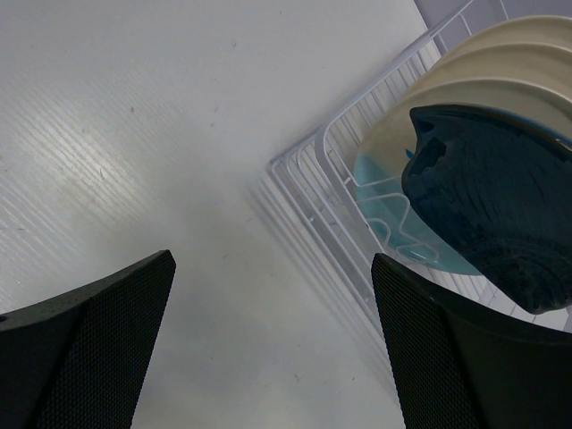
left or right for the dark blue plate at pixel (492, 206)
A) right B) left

A)

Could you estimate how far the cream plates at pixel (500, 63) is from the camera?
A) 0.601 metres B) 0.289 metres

B)

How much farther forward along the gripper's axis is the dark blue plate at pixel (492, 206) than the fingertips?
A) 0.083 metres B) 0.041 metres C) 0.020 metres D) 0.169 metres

A)

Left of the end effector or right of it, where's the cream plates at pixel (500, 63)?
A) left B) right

B)

